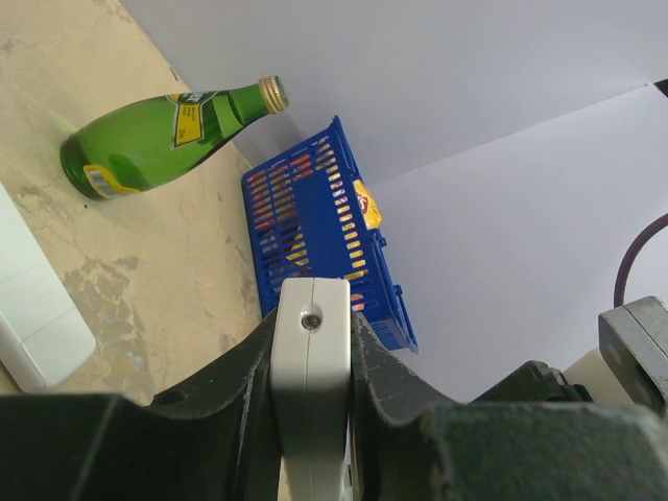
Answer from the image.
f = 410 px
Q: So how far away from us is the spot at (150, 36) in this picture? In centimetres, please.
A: 56.1 cm
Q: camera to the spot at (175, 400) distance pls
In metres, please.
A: 0.072 m
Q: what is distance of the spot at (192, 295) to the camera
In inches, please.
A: 18.0 in
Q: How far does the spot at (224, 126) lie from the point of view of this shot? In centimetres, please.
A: 32.4 cm
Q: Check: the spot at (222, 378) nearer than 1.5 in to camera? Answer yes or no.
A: No
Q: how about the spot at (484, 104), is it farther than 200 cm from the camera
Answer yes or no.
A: No
